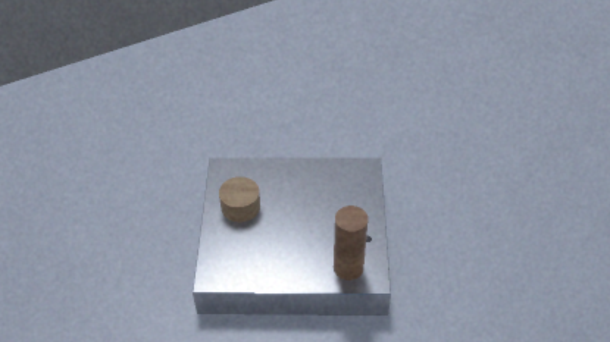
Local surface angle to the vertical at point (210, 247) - 90 degrees
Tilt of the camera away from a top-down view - 43 degrees
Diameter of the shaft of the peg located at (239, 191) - 0.8 inches
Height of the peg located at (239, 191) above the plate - 0.5 inches
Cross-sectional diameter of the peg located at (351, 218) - 0.6 inches
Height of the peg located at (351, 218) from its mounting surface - 1.5 inches
